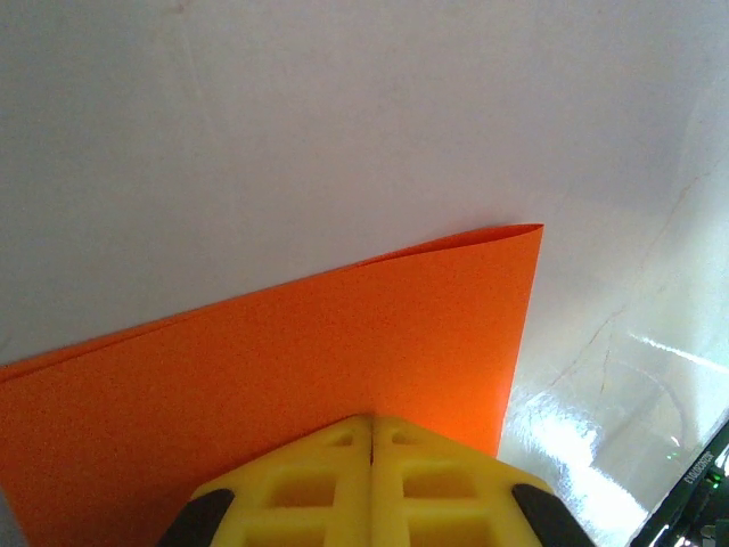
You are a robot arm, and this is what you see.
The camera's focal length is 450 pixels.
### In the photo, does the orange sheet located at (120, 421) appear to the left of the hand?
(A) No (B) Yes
(B) Yes

